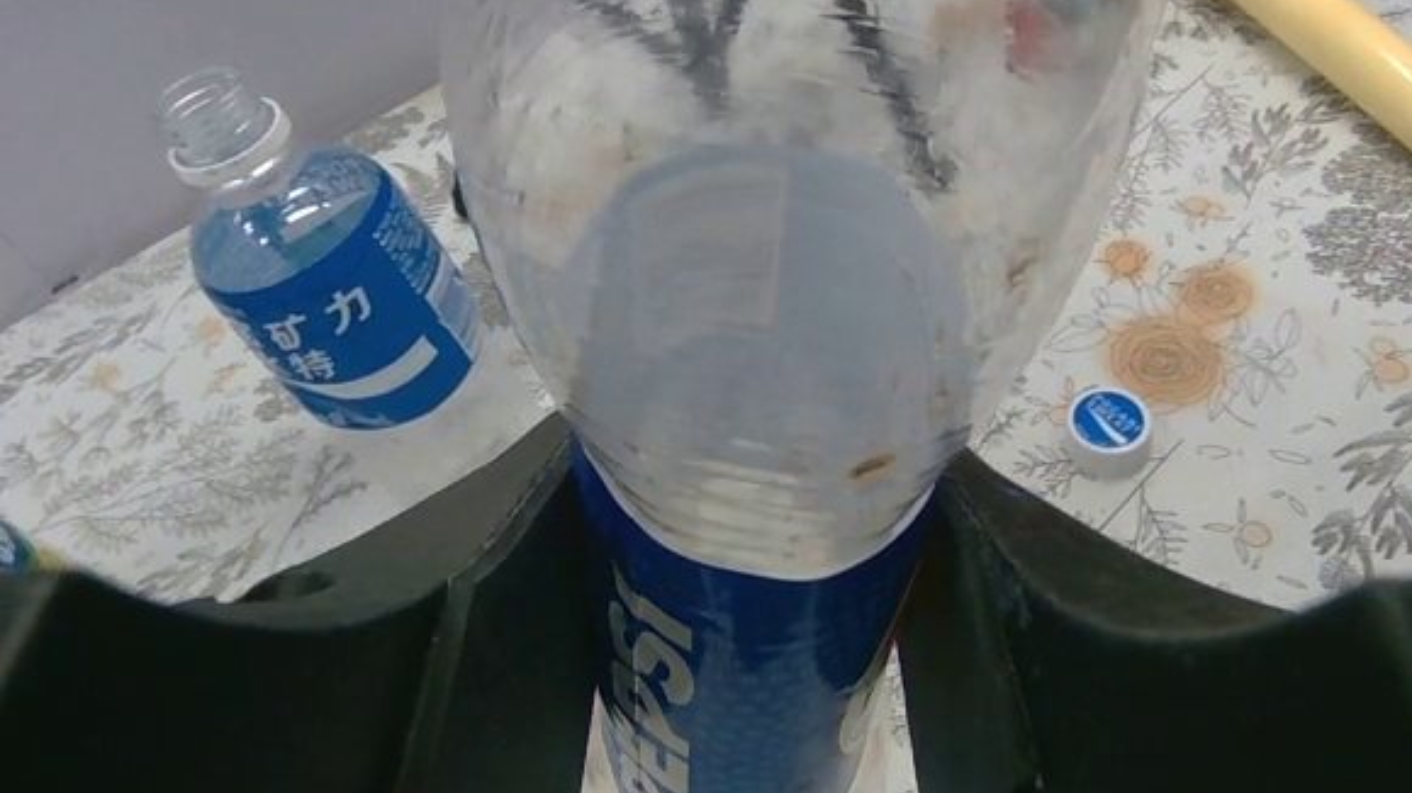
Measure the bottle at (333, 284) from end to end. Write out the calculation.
Physical size: about 11.7 cm
Edge pixels: (186, 79), (426, 412)
Apparent size = sqrt((426 - 186)^2 + (412 - 79)^2) = 410 px
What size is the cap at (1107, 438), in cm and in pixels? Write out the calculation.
Physical size: about 3.2 cm
Edge pixels: (1107, 390), (1107, 477)
Apparent size = 477 - 390 = 87 px
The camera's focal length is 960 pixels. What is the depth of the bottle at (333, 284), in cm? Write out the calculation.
Depth = focal length * physical size / apparent size = 960 * 11.7 / 410 = 27.4 cm
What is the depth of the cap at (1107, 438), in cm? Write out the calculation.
Depth = focal length * physical size / apparent size = 960 * 3.2 / 87 = 35.3 cm
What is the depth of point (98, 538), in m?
0.43
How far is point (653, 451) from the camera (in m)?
0.08
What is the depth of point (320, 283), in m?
0.26
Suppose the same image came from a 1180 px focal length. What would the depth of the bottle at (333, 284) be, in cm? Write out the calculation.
Depth = focal length * physical size / apparent size = 1180 * 11.7 / 410 = 33.7 cm
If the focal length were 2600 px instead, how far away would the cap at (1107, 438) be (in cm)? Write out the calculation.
Depth = focal length * physical size / apparent size = 2600 * 3.2 / 87 = 95.6 cm
